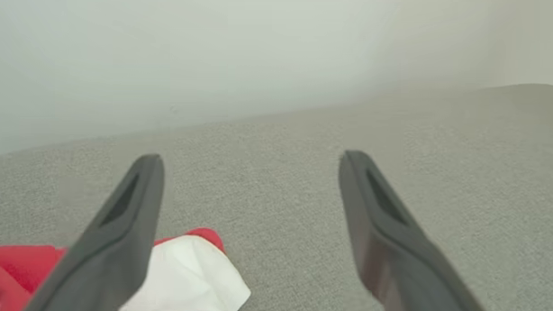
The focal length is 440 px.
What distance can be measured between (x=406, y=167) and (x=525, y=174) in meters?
0.143

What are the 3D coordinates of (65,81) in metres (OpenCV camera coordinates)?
(-0.309, -0.110, 0.635)

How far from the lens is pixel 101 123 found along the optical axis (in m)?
0.693

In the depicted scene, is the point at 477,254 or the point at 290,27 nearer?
the point at 477,254

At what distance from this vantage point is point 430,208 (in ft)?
1.455

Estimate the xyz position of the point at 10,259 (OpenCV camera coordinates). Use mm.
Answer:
(-135, 52, 211)

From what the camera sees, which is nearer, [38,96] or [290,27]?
[38,96]

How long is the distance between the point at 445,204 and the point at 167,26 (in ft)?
1.503

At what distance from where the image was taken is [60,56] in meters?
0.615

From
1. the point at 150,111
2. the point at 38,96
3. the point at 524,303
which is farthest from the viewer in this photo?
the point at 150,111

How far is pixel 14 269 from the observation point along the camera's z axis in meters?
0.205

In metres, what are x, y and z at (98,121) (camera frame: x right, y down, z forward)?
(-0.282, -0.056, 0.690)

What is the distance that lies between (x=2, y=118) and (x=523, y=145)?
711 millimetres

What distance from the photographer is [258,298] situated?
1.017 ft

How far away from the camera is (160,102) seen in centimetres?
72.3

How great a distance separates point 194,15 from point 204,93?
0.130 meters

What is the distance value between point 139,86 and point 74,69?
3.95 inches

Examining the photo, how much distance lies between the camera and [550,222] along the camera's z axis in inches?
18.08

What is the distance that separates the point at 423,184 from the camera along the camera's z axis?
0.476 meters

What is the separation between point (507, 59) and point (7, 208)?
106.9cm

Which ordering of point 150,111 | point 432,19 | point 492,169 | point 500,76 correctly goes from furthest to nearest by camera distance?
point 500,76
point 432,19
point 150,111
point 492,169

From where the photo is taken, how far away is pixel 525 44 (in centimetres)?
106.9

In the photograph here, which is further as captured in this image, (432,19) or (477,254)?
(432,19)
